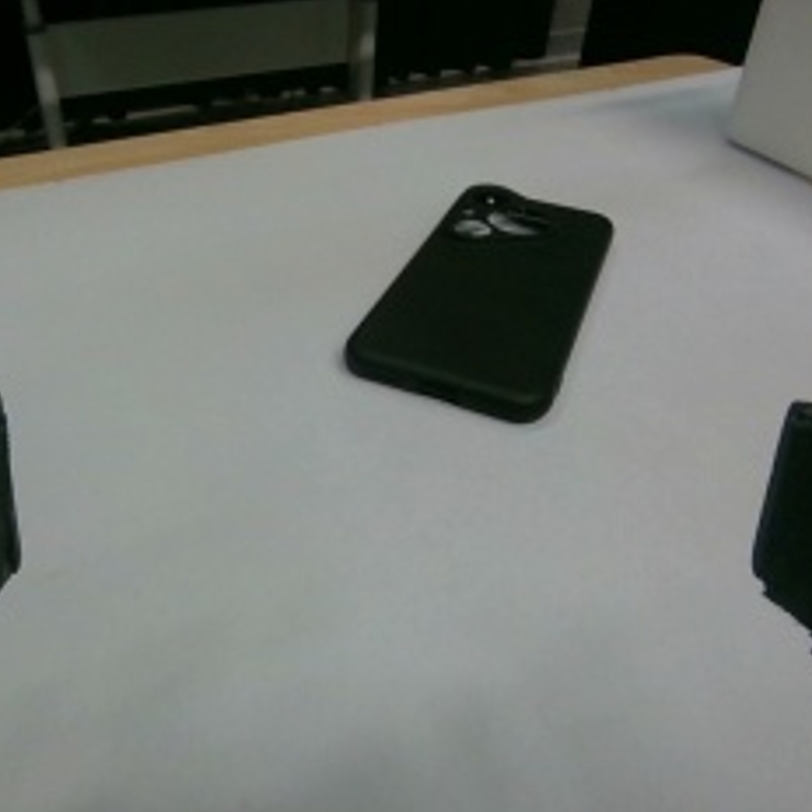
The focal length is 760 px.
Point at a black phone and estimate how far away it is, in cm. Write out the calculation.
Pixel: (460, 337)
Opposite edges: (405, 270), (577, 327)
Apparent size = sqrt((577 - 405)**2 + (327 - 270)**2) = 181 px
Actual size ~ 7.4 cm
Distance = focal length * actual size / apparent size = 760 * 7.4 / 181 = 31.1 cm
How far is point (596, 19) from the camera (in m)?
1.48
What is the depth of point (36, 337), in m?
0.30
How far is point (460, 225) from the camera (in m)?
0.35
